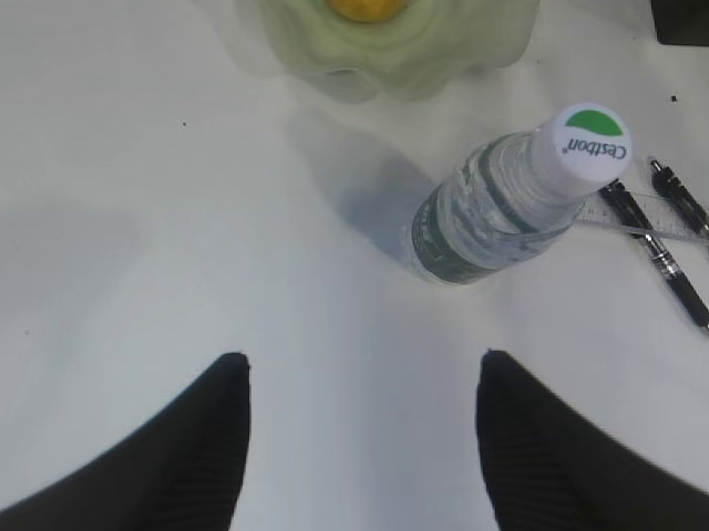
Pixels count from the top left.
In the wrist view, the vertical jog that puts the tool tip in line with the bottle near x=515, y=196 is 1.1 cm up.
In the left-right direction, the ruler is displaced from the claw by 16.4 cm right.
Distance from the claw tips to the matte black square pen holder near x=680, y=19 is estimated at 41.8 cm.
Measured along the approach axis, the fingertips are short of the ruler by 26.6 cm.
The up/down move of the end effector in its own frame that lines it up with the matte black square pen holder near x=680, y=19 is 8.5 cm up.
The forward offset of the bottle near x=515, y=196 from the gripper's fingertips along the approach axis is 11.9 cm.
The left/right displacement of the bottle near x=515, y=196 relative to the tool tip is 6.4 cm right.
